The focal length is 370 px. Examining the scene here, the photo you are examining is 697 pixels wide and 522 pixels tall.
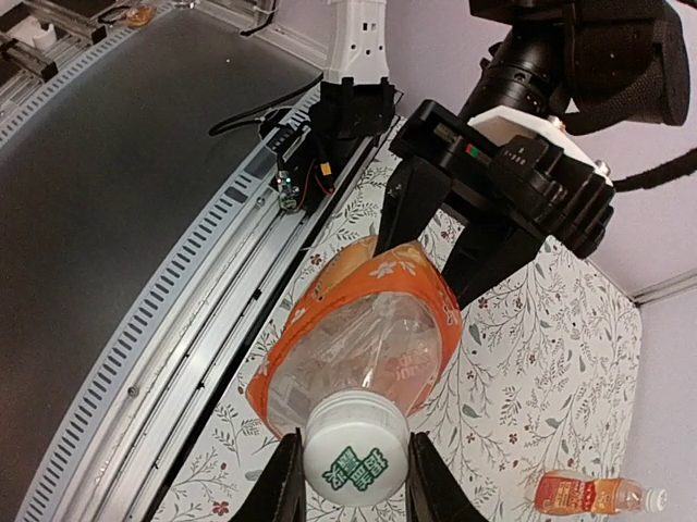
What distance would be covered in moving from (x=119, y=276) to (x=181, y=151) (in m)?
0.184

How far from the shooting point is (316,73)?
573mm

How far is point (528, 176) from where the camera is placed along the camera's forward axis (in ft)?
0.321

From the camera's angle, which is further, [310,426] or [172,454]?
[172,454]

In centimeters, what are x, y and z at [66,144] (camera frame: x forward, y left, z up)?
(38.9, 38.7, 15.7)

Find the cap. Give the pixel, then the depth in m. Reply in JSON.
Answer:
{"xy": [351, 462], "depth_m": 0.085}

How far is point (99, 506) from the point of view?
27.0 centimetres

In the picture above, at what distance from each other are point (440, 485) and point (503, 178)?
0.093 m

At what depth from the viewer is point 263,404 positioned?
0.144 meters

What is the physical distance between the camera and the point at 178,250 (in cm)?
40.1

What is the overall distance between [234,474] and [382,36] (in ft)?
1.632

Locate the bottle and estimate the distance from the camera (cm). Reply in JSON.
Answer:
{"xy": [364, 336], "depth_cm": 13.2}

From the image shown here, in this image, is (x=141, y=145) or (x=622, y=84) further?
(x=141, y=145)

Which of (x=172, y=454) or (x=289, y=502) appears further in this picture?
(x=172, y=454)

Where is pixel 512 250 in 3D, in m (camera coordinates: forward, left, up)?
(0.174, -0.081, 0.004)

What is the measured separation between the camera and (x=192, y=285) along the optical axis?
39.4 centimetres

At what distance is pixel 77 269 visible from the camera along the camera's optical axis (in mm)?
350

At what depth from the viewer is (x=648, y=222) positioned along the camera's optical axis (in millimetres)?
562

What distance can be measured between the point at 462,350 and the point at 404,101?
1.428 ft
